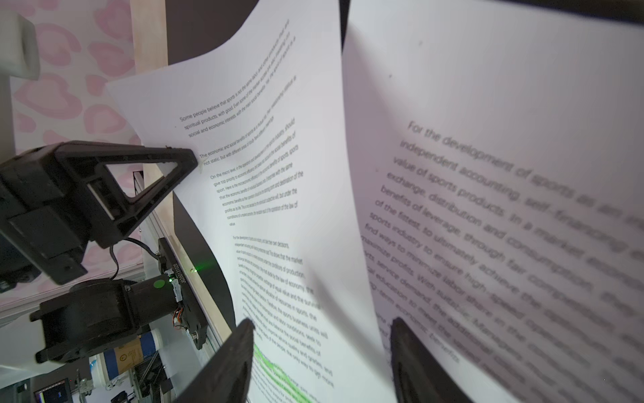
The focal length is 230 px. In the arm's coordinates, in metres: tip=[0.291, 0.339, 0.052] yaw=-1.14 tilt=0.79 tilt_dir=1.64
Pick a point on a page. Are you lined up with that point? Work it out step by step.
Page: at (495, 101)
Where the gripper would land if lowered straight down: (361, 294)
Error right in the picture ≈ 0.046 m
Error up in the picture ≈ 0.082 m
Picture right, in the arm's axes = (cos(yaw), sin(yaw)) = (cos(-1.14), sin(-1.14)) = (0.418, -0.909)
Picture up, in the arm's axes = (-sin(yaw), cos(yaw)) = (0.909, 0.418)
Move = error right × picture right + error up × picture up = 0.046 × (0.418, -0.909) + 0.082 × (0.909, 0.418) = (0.094, -0.008) m
Target = tip + move = (0.291, 0.339) + (0.094, -0.008) = (0.385, 0.331) m
Length of the move = √(0.094² + (-0.008)²) = 0.094 m
Lined up (within 0.02 m)? 0.094 ≥ 0.02, so no
